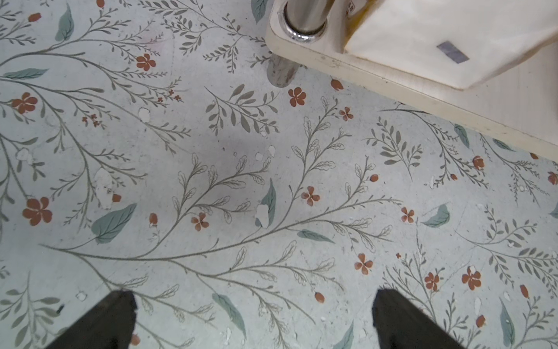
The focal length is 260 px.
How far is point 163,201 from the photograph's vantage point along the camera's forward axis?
184 millimetres

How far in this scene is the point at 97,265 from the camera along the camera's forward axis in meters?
0.17

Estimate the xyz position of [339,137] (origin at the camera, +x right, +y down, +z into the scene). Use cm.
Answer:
(4.9, -3.0, 22.1)

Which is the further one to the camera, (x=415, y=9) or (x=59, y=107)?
(x=59, y=107)

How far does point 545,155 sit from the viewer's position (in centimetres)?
19.1

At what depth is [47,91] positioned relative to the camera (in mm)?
178

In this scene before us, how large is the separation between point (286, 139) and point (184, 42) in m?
0.11

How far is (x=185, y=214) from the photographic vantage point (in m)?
0.19

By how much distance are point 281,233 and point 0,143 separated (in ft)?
0.68

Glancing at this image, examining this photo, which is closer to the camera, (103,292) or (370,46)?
(370,46)

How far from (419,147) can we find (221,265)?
0.19 m

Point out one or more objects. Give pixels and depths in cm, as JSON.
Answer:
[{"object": "counter", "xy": [189, 166], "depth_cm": 19.1}]

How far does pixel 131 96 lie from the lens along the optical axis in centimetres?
19.0

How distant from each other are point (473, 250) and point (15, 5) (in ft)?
1.34

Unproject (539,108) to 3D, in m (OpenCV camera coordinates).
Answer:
(0.171, -0.041, 0.183)

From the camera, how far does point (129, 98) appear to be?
19.0 cm

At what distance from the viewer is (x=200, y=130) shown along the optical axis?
197 mm

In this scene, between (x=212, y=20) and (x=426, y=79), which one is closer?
(x=426, y=79)
